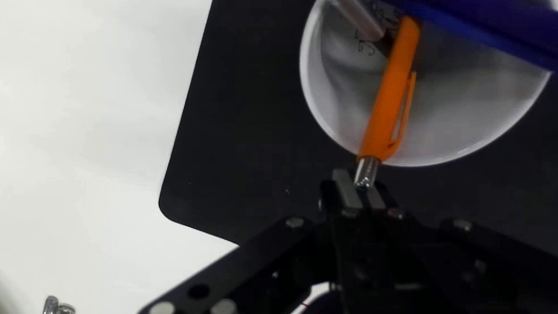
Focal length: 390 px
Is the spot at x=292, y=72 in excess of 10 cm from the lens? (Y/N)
Y.
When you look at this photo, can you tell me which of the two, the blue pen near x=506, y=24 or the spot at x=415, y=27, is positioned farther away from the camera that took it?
The spot at x=415, y=27.
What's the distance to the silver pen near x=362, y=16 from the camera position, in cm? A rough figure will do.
14 cm.
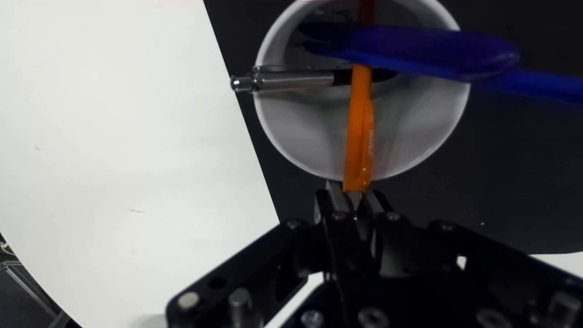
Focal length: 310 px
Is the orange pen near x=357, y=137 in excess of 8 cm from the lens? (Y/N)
Y.
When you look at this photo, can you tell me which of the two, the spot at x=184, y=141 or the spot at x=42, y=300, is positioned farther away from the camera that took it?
The spot at x=42, y=300.
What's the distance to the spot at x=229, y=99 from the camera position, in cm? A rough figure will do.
26 cm.
